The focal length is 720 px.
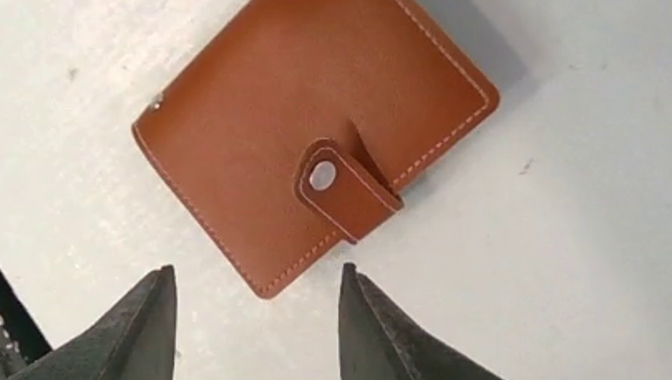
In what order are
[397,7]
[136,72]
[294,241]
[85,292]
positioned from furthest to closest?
[85,292] → [136,72] → [294,241] → [397,7]

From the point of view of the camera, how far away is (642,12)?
0.219 metres

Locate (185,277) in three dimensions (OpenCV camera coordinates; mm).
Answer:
(-60, 35, 278)

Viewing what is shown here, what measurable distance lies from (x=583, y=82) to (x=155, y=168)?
0.144 metres

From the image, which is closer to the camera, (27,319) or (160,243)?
(160,243)

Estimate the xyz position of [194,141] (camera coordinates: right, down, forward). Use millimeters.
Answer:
(-49, -17, 245)

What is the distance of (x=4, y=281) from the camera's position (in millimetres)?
304

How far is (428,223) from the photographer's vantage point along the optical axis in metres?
0.249

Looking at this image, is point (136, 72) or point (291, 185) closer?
point (291, 185)

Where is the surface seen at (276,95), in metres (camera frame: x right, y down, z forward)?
(-0.020, -0.031, 0.234)

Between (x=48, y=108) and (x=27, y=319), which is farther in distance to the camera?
(x=27, y=319)

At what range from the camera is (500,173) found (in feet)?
0.784

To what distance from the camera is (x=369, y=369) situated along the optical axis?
0.349ft

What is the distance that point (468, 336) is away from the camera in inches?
10.03

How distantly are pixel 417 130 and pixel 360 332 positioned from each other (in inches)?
4.70

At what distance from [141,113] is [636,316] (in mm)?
185

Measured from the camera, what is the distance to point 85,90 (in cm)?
26.9

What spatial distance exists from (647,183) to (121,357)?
18.5cm

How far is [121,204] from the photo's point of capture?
10.93 inches

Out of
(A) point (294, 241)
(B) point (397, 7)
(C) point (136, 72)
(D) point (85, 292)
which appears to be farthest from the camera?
(D) point (85, 292)

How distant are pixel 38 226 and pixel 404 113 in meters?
0.164

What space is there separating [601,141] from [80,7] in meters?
0.188

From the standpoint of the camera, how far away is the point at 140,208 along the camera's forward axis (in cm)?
27.6
